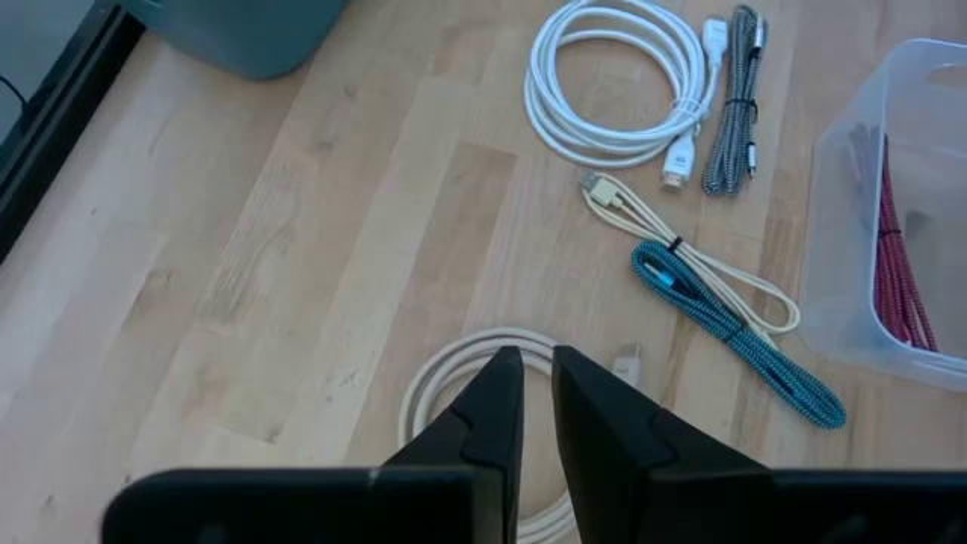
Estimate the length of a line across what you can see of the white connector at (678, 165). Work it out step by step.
Real size ~ 4.6 cm
Endpoints: (673, 191), (685, 133)
Apparent size = sqrt((685 - 673)**2 + (191 - 133)**2) = 59 px
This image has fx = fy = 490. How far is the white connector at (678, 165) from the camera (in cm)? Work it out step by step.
Depth = focal length * real size / apparent size = 490 * 4.6 / 59 = 38.2 cm
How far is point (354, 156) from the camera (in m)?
0.379
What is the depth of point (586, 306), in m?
0.338
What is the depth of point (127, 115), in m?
0.399
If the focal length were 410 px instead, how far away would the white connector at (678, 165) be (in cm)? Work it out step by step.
Depth = focal length * real size / apparent size = 410 * 4.6 / 59 = 32.0 cm
